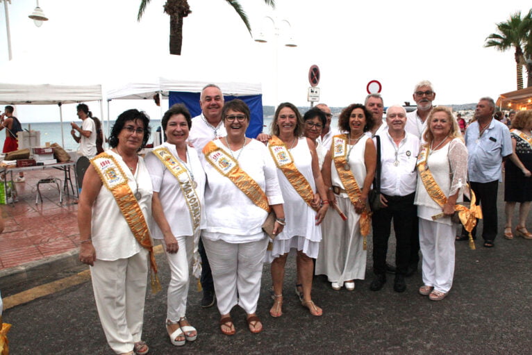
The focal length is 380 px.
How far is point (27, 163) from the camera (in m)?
7.133
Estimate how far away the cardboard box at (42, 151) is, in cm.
731.6
